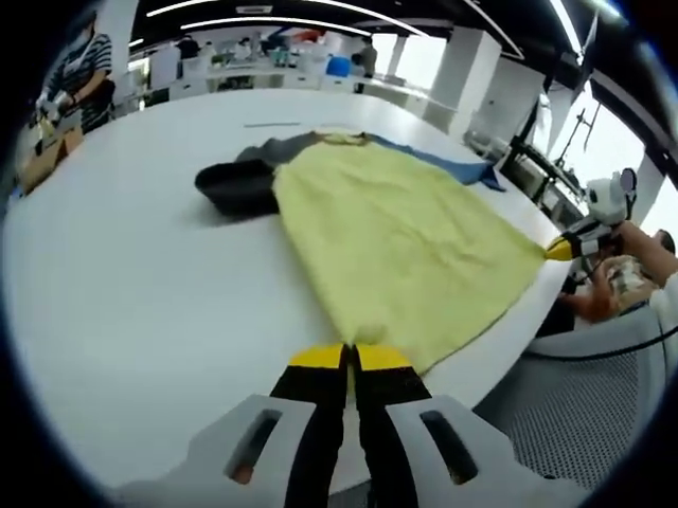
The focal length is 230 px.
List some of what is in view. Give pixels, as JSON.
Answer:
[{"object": "cardboard box", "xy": [42, 157]}]

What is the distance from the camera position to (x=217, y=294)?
0.496 feet

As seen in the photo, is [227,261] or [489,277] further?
[489,277]

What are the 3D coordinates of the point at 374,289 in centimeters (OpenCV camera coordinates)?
(2.0, 3.0, 16.6)

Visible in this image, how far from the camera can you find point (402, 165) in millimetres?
347

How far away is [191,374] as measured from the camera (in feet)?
0.344

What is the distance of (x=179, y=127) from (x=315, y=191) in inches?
19.17

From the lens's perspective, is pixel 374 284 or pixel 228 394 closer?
pixel 228 394

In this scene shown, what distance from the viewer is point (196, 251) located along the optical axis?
6.77 inches

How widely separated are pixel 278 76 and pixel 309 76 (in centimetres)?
35.7

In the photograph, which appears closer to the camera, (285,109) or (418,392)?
(418,392)

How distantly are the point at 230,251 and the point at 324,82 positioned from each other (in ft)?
7.926

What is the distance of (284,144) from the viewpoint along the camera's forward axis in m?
0.344

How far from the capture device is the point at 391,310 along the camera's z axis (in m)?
0.157

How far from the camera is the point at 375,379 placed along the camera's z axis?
3.04 inches

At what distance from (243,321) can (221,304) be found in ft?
0.074

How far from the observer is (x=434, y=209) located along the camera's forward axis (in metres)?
0.281

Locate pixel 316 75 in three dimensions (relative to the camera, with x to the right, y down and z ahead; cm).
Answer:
(-33.1, -178.8, 178.6)
